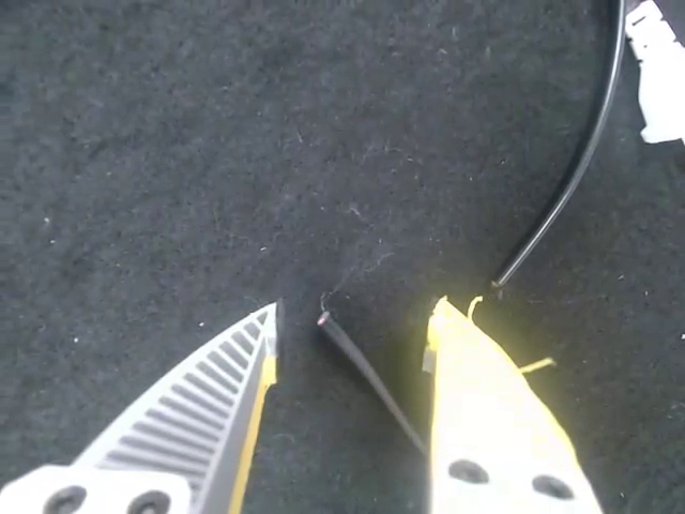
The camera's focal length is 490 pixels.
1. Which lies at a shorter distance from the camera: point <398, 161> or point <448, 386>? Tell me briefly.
Point <448, 386> is closest.
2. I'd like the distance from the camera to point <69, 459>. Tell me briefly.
About 14 centimetres from the camera.
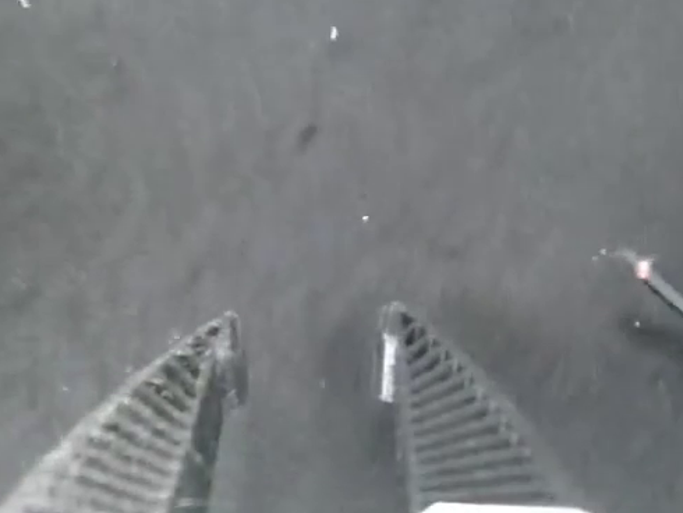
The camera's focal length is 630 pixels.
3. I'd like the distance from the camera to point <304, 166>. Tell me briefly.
About 15 centimetres from the camera.
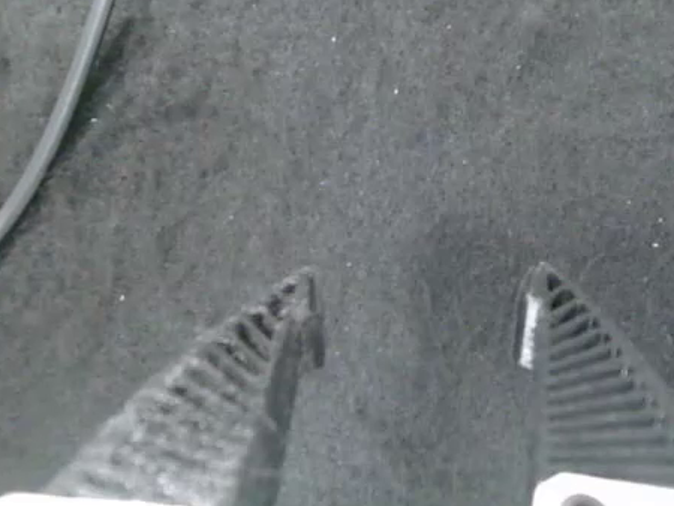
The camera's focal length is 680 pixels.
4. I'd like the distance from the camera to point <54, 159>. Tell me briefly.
About 16 centimetres from the camera.
